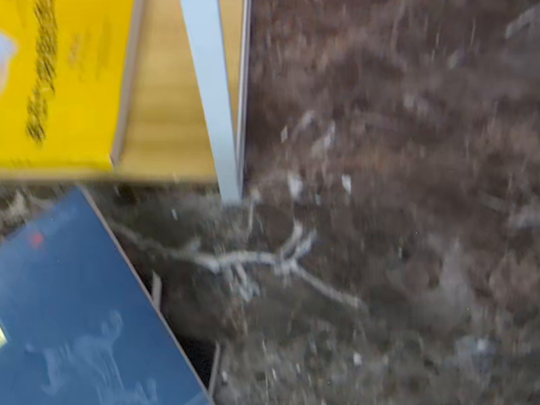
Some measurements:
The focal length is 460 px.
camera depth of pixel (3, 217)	12 inches.
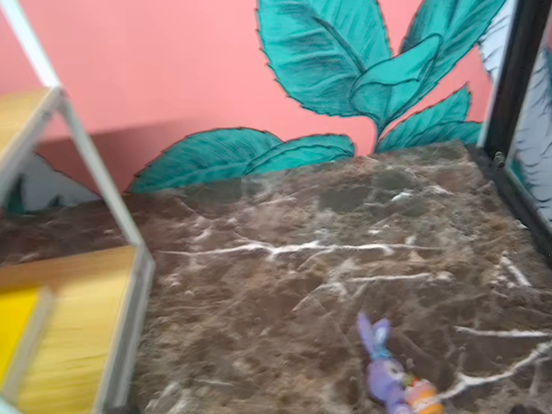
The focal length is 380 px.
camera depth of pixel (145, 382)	14 inches.
